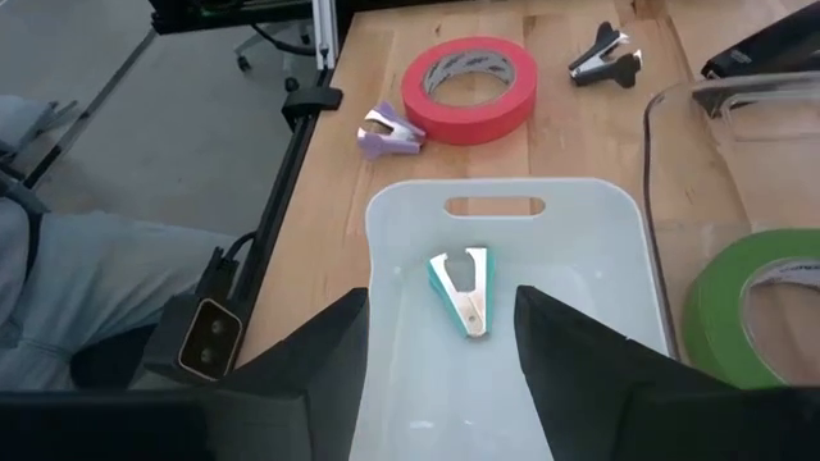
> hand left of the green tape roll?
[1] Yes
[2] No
1
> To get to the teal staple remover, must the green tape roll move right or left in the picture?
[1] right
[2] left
2
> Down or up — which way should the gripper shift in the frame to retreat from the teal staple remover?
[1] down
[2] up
2
